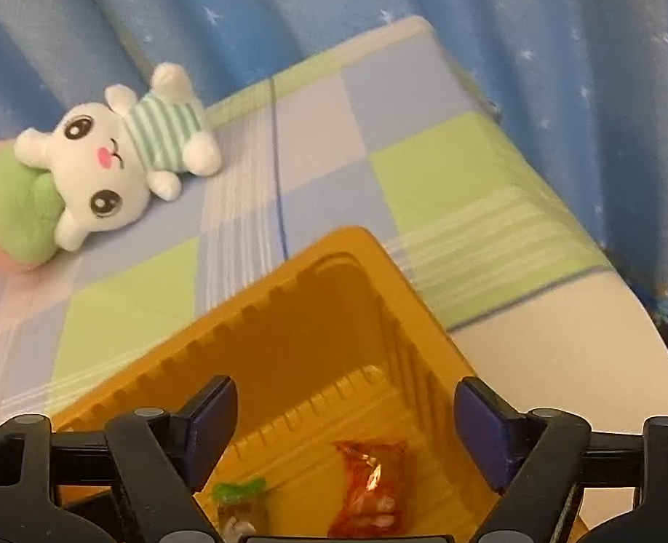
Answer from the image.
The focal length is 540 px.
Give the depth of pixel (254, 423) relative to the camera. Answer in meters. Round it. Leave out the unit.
0.28
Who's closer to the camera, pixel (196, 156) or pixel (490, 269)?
pixel (490, 269)
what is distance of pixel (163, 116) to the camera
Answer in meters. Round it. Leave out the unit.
0.47
